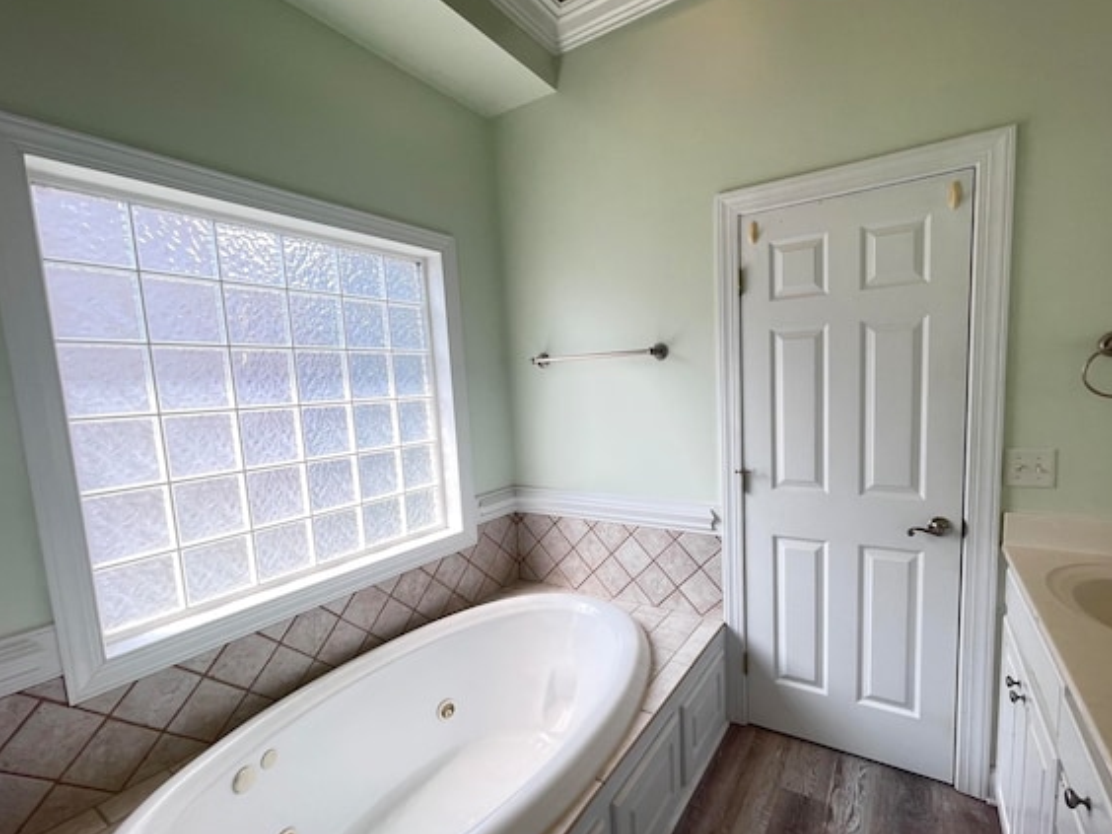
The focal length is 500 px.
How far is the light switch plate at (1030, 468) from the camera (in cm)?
147.3
